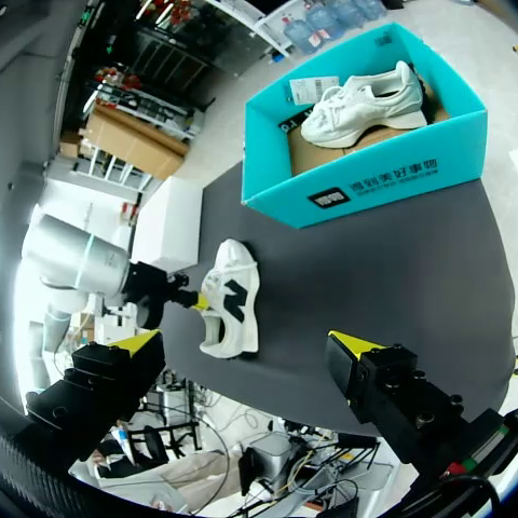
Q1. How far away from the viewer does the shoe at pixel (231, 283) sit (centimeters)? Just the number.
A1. 50.5

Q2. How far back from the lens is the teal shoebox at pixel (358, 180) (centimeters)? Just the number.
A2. 28.4

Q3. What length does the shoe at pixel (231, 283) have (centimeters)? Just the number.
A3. 27.5

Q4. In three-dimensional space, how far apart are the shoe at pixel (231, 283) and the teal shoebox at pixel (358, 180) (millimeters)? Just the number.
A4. 337

